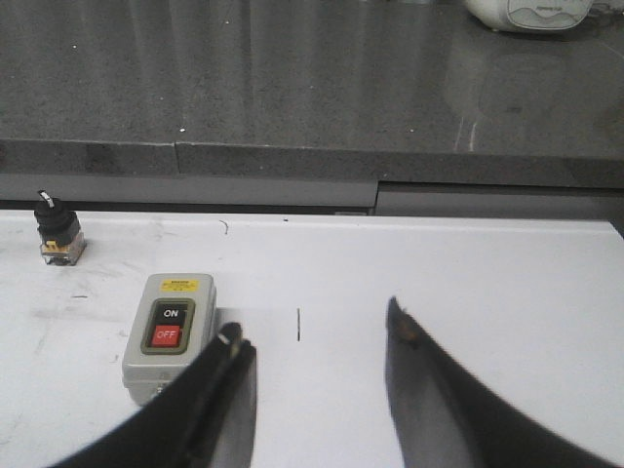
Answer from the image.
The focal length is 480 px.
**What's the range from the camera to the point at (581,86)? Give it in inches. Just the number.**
26.7

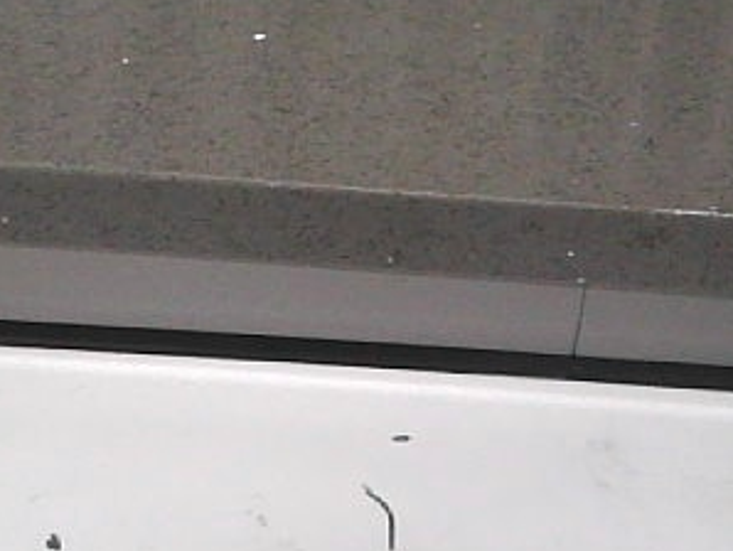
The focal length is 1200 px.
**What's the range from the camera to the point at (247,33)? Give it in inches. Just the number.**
24.9

